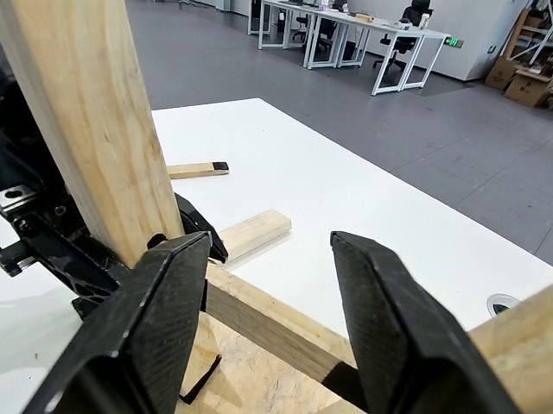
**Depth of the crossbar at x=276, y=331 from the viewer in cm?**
It's about 10.5 cm away.

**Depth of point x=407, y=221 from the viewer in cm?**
It's about 38.4 cm away.

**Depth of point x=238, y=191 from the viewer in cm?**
It's about 39.0 cm away.

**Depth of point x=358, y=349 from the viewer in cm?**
It's about 7.8 cm away.

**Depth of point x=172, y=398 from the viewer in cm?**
It's about 7.0 cm away.

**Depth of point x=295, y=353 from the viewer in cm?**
It's about 10.4 cm away.

